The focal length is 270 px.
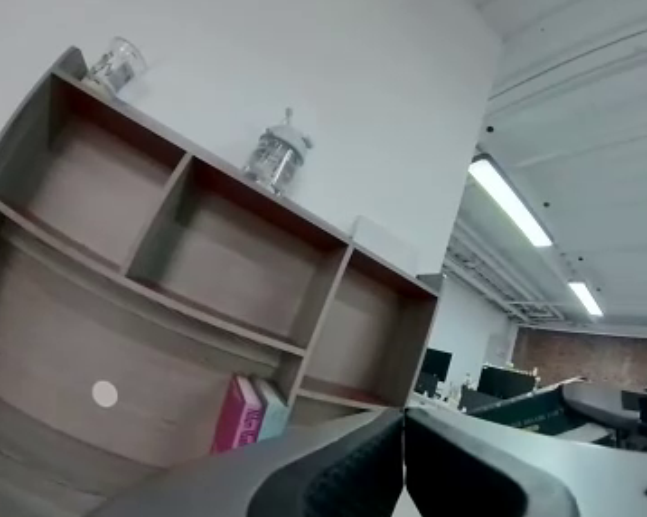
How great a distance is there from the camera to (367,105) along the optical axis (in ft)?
2.321

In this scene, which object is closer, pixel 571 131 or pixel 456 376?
pixel 571 131

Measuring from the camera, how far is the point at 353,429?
89mm

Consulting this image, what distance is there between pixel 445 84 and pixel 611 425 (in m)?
1.099

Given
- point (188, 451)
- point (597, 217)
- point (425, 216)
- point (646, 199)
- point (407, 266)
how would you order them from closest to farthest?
1. point (188, 451)
2. point (407, 266)
3. point (425, 216)
4. point (646, 199)
5. point (597, 217)

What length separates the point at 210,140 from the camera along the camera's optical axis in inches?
21.68

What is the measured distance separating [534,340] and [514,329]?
30.71 inches

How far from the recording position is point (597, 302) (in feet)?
7.850

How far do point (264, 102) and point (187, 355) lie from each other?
54.9 centimetres

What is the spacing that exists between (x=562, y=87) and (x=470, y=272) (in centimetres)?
325.6

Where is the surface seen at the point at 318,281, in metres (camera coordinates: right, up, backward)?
(-0.010, -0.045, -0.554)

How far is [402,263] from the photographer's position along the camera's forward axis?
2.190 feet

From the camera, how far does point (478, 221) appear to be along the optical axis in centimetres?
286.1

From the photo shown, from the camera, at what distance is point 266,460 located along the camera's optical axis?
70 mm

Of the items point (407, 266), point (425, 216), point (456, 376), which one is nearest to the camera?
point (407, 266)

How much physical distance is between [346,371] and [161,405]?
15.47 inches

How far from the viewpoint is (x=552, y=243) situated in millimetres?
1852

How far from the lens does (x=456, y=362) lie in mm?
3997

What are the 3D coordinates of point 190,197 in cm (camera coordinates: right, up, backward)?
(-25.8, 11.6, -53.0)

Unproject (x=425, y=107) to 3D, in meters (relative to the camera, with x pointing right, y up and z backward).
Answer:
(0.308, 0.505, -0.796)

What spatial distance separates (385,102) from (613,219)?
8.927ft

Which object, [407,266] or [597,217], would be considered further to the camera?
[597,217]

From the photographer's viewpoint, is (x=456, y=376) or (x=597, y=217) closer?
(x=597, y=217)
